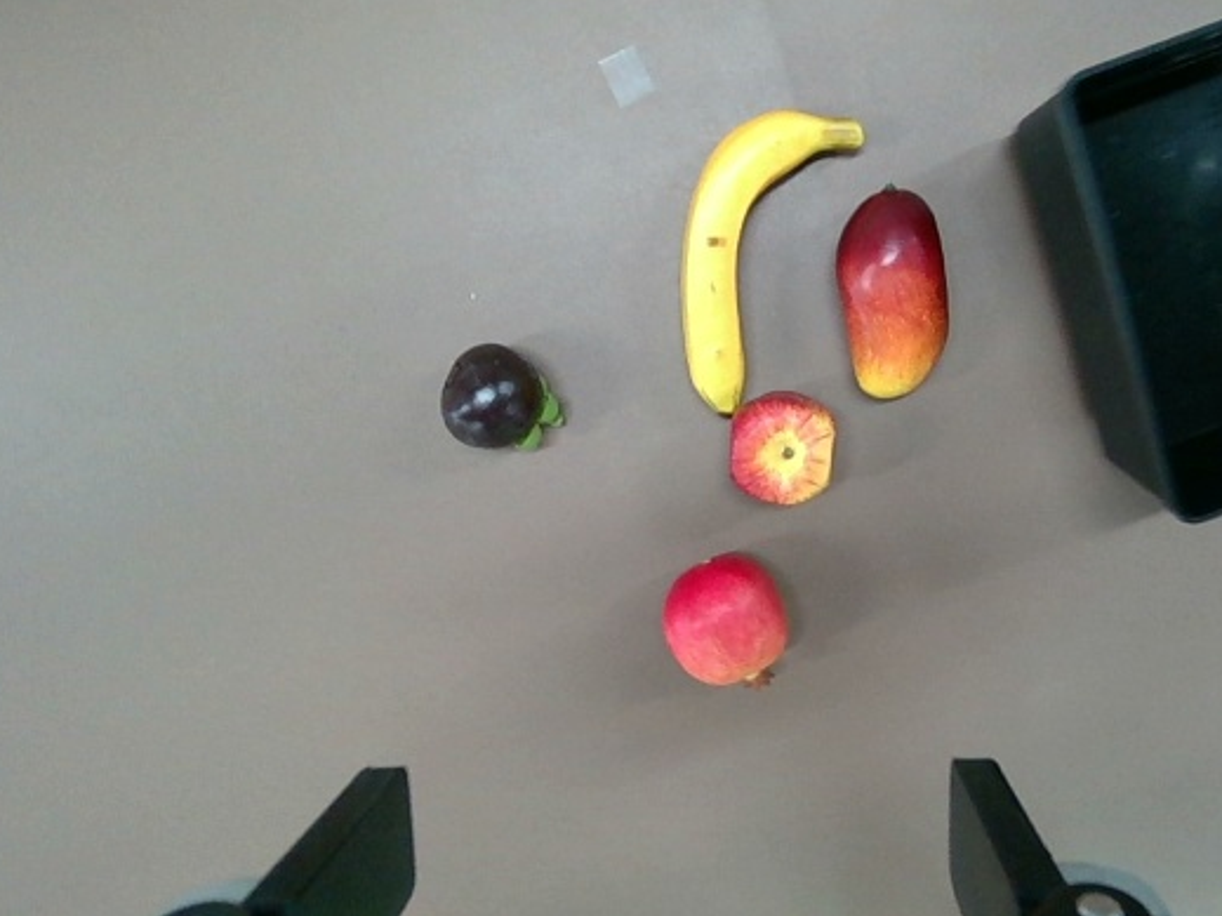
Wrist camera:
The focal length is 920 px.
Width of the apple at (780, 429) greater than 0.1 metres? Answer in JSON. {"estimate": false}
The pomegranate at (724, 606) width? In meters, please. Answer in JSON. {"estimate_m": 0.07}
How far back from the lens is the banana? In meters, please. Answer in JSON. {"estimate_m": 0.52}
